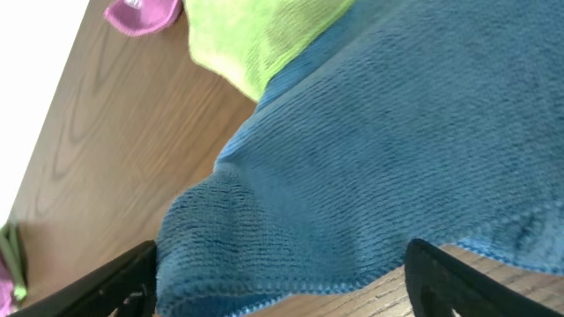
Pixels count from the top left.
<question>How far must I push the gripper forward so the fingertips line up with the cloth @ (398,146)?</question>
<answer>0.030 m along the approach axis.</answer>
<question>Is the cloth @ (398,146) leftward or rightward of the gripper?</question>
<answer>I'm going with right.</answer>
